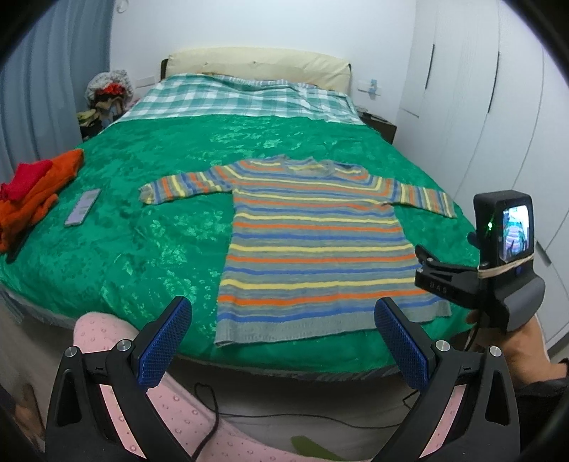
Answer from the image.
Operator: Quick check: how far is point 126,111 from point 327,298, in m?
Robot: about 2.403 m
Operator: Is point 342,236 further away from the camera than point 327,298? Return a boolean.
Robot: true
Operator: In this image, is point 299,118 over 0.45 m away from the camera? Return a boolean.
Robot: true
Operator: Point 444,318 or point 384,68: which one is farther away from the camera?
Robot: point 384,68
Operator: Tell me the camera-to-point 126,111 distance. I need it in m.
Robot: about 1.510 m
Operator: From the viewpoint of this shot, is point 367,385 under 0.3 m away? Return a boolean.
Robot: false
